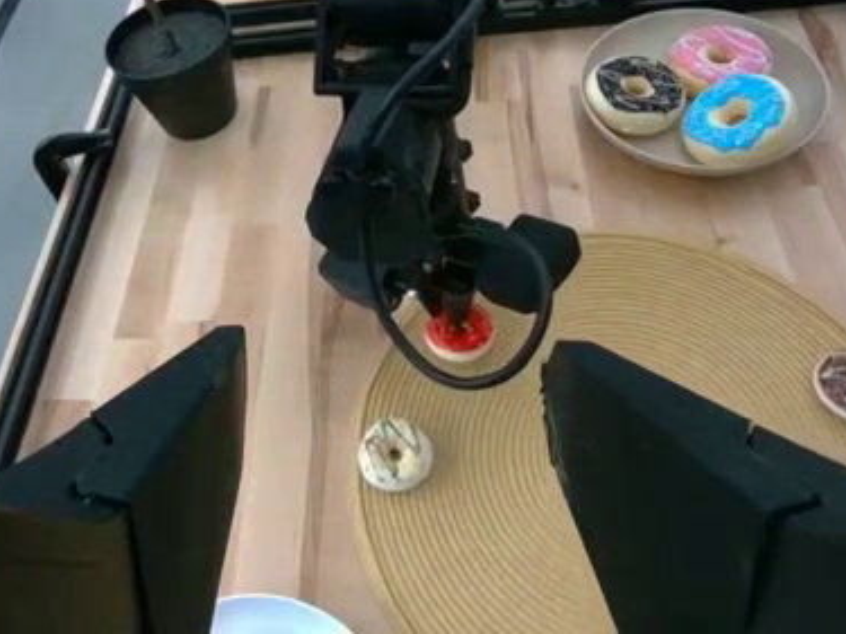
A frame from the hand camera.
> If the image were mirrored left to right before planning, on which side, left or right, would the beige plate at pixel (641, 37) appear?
Left.
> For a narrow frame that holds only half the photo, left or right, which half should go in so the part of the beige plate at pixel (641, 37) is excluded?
Left.
